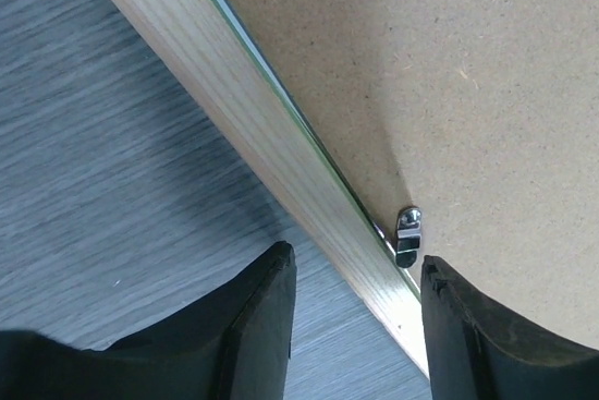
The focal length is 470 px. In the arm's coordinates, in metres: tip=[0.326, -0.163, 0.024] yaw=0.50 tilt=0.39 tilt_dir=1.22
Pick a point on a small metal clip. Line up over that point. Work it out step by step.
Small metal clip: pixel (411, 215)
Spot straight below the gripper: (358, 260)
Offset right in the image: about 0.018 m
Offset up in the image: about 0.013 m
Image right, in the arm's axes = (cos(yaw), sin(yaw)) = (cos(0.50), sin(0.50)) = (0.878, 0.479)
Image up, in the arm's axes = (-sin(yaw), cos(yaw)) = (-0.479, 0.878)
Move = offset right * image right + offset up * image up = 0.018 * (0.878, 0.479) + 0.013 * (-0.479, 0.878) = (0.010, 0.020) m
Target = tip + move = (0.326, -0.163) + (0.010, 0.020) = (0.336, -0.143) m
Distance to move = sqrt(0.010^2 + 0.020^2) = 0.022 m
Lined up before moving (within 0.02 m)? 0.022 >= 0.02, so no
